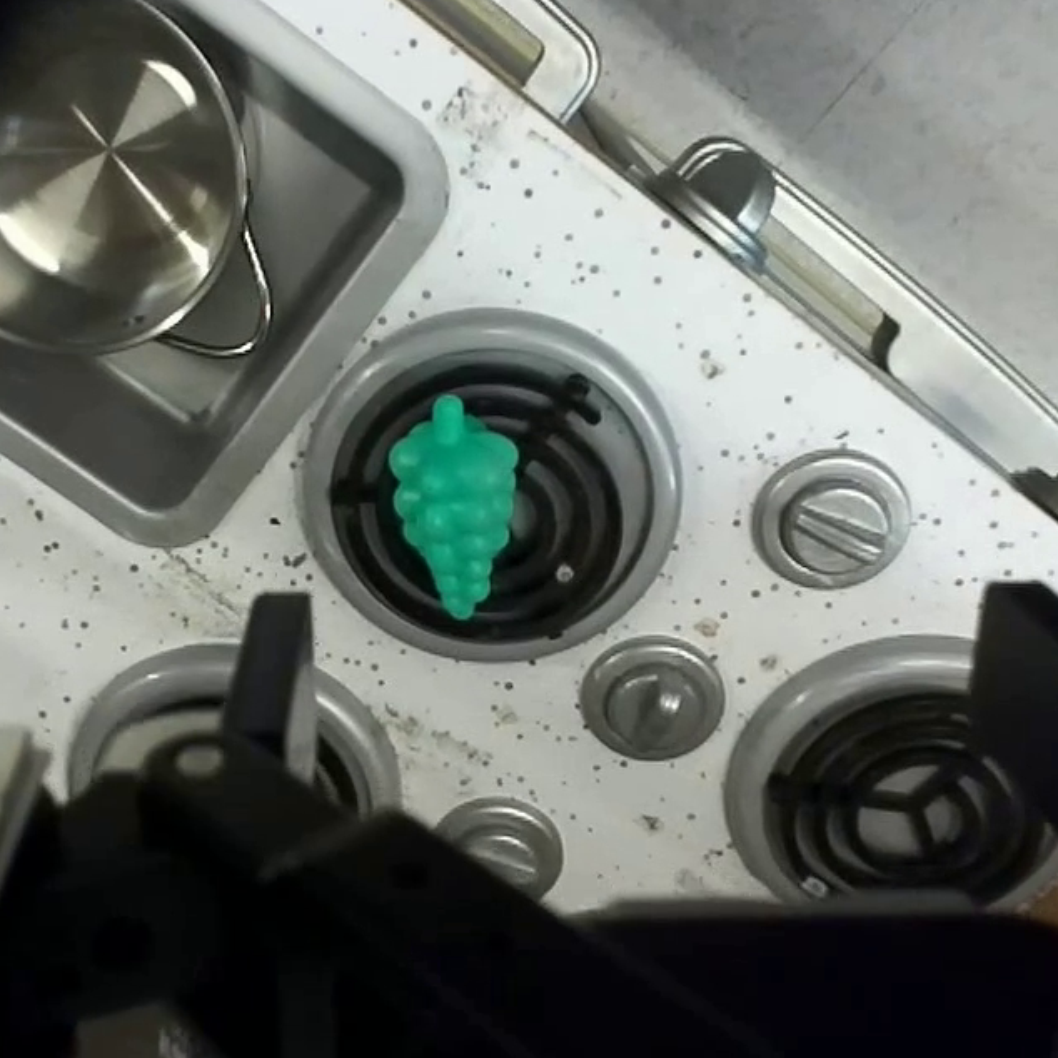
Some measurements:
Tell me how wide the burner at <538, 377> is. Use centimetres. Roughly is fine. 13cm.
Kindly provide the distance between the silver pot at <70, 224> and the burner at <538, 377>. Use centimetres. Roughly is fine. 18cm.
